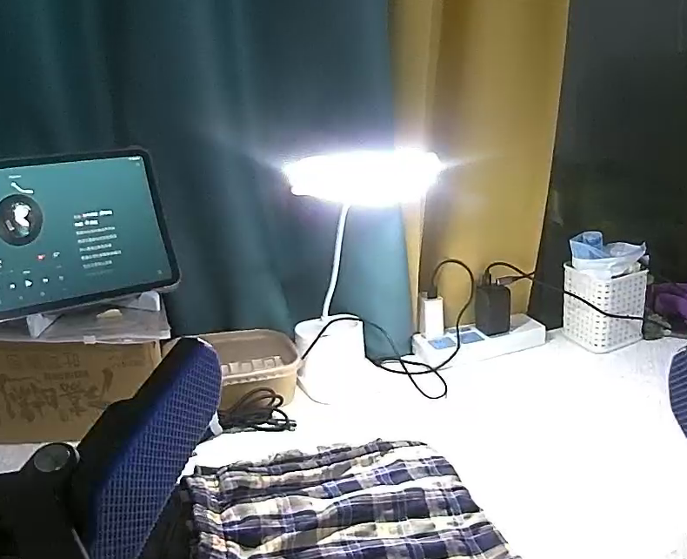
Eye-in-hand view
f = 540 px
Compute the depth of the white basket near (604, 297) in camera coordinates. In cm, please. No need to be exact. Number only. Answer: 67
Along the viewing direction, how far away is the tablet near (68, 227) in cm? No need to be exact. Number only. Answer: 54
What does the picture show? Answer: A white desk with a glowing lamp, a tablet, a plaid cloth, a basket and plugged-in chargers in front of green and yellow curtains.
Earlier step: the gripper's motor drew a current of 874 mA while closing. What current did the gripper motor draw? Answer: 874 mA
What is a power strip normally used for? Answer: It supplies electricity to several plugged-in devices at once.
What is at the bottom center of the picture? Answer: A plaid cloth
Given the power strip near (476, 340) and the cardboard box near (42, 384), return the one closer to the camera. Answer: cardboard box
Straight-line distance, the power strip near (476, 340) to the cardboard box near (42, 384) in cm? No need to be exact. Number only. Answer: 56
